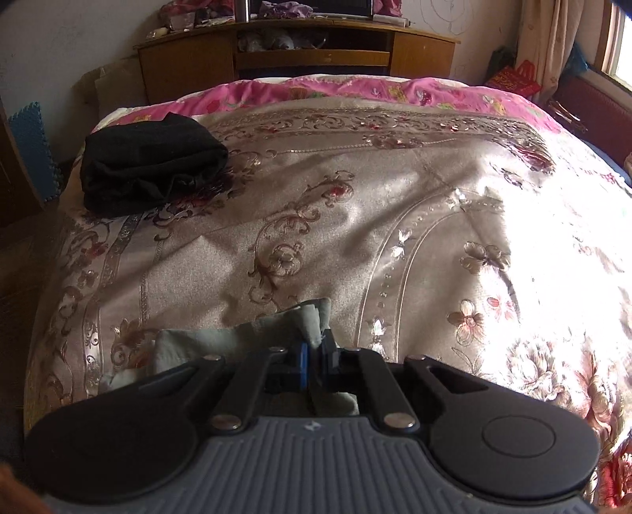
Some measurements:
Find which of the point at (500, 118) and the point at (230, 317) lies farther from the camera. The point at (500, 118)
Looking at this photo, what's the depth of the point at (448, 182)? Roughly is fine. 33 centimeters
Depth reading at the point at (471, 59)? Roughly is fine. 153 centimeters
